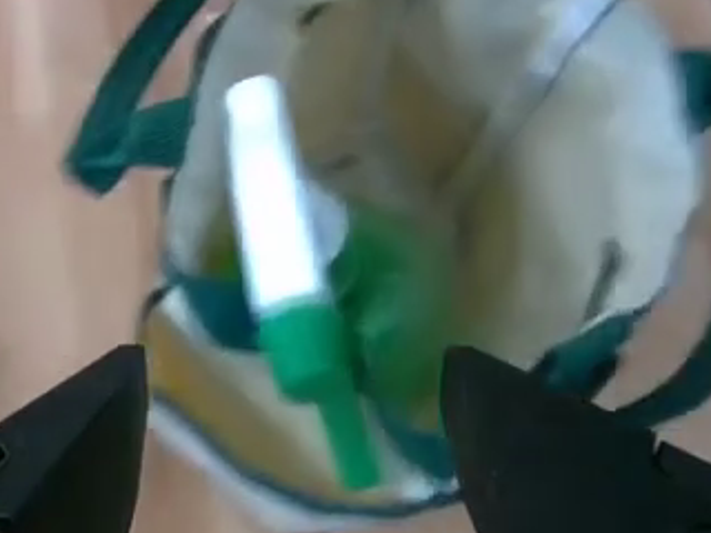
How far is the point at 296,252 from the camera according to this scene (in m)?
0.145

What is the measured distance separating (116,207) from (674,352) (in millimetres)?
270

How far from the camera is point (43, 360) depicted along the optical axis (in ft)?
0.954

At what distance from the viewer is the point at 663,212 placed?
211mm

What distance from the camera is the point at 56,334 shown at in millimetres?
297

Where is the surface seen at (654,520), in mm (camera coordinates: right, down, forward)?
(25, 22, 66)

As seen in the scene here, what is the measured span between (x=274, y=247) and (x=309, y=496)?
0.079m

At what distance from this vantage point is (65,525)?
6.7cm

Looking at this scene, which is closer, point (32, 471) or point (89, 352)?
point (32, 471)

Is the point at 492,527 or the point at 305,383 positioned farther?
the point at 305,383

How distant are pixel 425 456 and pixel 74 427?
116mm

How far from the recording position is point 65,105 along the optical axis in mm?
348

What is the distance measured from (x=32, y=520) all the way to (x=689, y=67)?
0.220 m

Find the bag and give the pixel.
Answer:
[238, 407]

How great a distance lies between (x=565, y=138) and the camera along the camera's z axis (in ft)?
0.858

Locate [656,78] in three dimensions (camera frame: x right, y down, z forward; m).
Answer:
(0.086, -0.055, 0.227)

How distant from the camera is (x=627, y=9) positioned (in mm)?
233

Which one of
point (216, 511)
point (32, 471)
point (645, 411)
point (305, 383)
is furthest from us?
point (216, 511)
